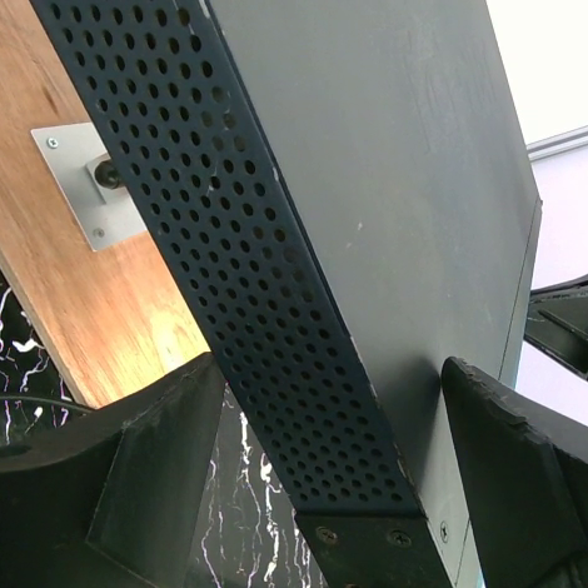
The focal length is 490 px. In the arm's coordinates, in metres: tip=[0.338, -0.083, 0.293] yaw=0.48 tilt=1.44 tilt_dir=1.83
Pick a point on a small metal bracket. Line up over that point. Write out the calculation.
Small metal bracket: at (71, 149)
Spot straight below the gripper: (333, 367)
Gap right in the picture ≈ 0.026 m (measured parallel to the ground, though from here the point appears left of the landing spot)
Gap up in the picture ≈ 0.232 m
Picture right, in the arm's axes = (cos(yaw), sin(yaw)) = (cos(0.48), sin(0.48)) = (0.887, 0.462)
Picture up, in the arm's axes = (-sin(yaw), cos(yaw)) = (-0.462, 0.887)
Move = gap right × picture right + gap up × picture up = 0.026 × (0.887, 0.462) + 0.232 × (-0.462, 0.887) = (-0.084, 0.218) m
Goal = tip + move = (0.338, -0.083) + (-0.084, 0.218) = (0.254, 0.135) m
Distance to move = √((-0.084)² + 0.218²) = 0.234 m
Lined up before the move (within 0.02 m)? 0.234 ≥ 0.02, so no
